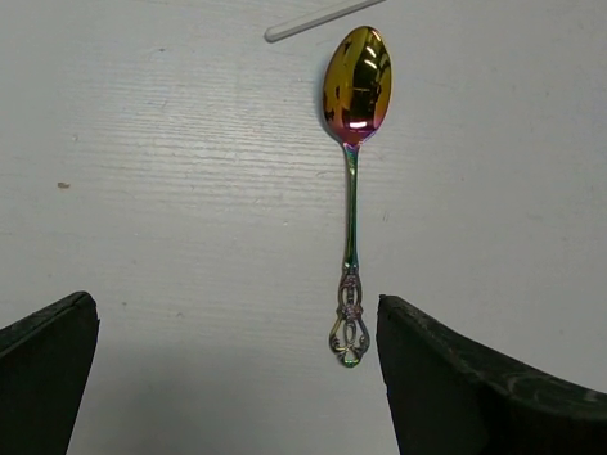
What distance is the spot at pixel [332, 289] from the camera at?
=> ~32.1 cm
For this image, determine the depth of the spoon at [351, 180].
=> ~32.5 cm
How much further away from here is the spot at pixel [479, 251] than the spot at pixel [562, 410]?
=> ~27.4 cm
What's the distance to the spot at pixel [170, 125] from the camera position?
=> ~30.4 cm
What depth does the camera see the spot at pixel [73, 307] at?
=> ~12.6 cm
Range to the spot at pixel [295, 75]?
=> ~32.1 cm
